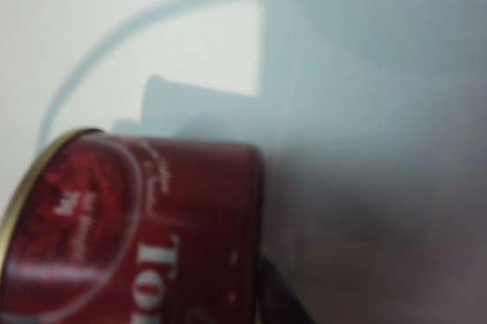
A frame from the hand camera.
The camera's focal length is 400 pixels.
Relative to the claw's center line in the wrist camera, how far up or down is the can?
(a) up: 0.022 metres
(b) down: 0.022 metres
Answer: (a)
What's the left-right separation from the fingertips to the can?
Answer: left: 0.016 metres
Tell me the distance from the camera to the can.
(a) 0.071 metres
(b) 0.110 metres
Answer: (a)
